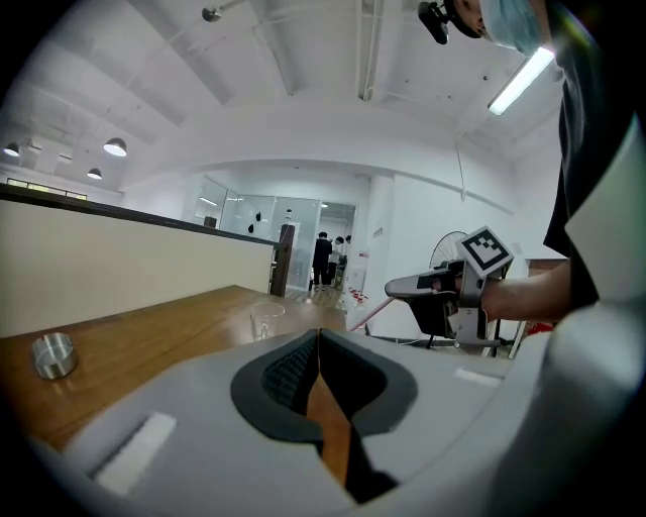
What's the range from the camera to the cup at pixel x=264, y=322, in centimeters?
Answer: 29.1
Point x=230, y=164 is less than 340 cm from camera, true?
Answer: yes
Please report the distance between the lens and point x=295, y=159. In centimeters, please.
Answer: 176.4
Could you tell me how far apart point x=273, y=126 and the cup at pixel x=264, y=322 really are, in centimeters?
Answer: 261.0
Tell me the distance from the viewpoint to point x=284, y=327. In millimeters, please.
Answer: 436
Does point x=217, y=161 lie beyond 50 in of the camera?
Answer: yes
